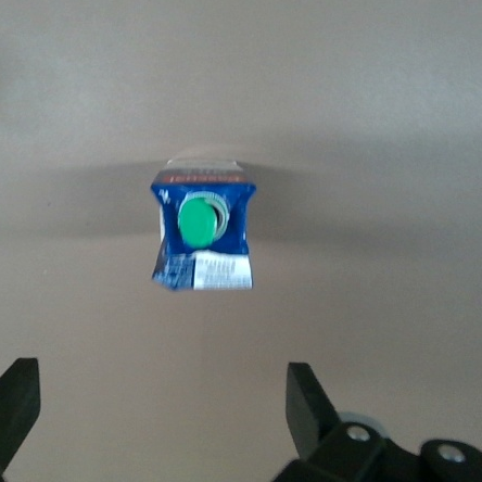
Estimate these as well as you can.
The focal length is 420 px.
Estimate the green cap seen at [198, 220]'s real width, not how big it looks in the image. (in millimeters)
About 25 millimeters.
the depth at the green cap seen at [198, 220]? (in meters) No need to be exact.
Looks like 0.27 meters.
